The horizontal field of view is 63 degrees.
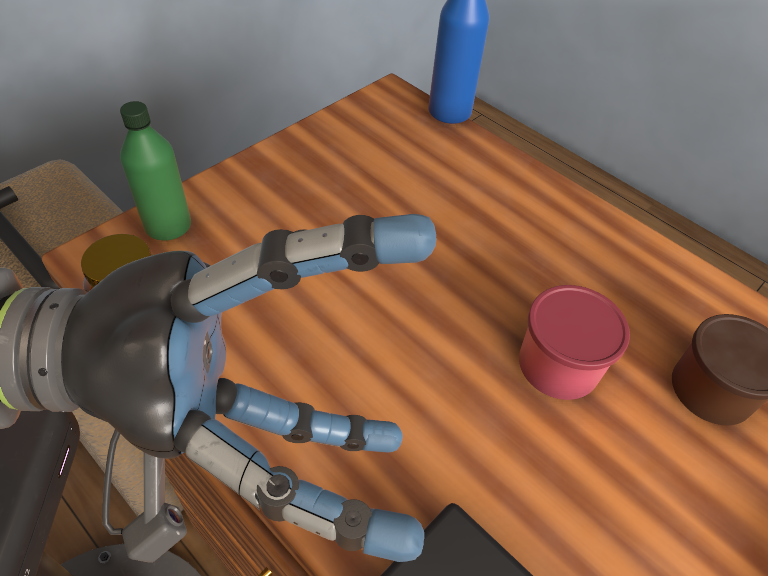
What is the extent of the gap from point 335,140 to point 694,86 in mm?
1516

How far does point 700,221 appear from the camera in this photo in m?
2.21

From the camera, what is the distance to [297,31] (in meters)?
1.87

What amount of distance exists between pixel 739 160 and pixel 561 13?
0.76m

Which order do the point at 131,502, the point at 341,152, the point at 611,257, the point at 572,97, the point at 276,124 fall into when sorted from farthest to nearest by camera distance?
1. the point at 572,97
2. the point at 276,124
3. the point at 131,502
4. the point at 341,152
5. the point at 611,257

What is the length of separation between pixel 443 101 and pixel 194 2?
3.037 ft

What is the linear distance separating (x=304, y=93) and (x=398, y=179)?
1.26m

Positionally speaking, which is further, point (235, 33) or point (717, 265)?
point (717, 265)

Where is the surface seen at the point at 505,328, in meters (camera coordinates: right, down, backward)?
(0.144, 0.048, -0.749)

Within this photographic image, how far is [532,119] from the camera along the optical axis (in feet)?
8.20

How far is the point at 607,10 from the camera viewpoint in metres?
2.04

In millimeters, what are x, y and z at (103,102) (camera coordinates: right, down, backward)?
(-687, -454, -1547)

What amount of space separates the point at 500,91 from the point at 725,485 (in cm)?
214.7

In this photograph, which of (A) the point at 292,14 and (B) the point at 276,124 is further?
(B) the point at 276,124

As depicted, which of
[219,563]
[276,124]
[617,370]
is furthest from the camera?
[276,124]

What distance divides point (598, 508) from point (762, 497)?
0.560 feet

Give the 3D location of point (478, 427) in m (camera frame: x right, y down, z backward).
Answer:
(0.099, 0.147, -0.665)

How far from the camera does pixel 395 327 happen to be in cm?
74.1

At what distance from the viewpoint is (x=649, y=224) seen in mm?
2213

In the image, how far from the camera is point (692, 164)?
2120 mm

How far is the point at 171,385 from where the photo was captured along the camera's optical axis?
26.9 centimetres

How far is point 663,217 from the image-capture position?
88.16 inches

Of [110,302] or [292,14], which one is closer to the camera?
[110,302]
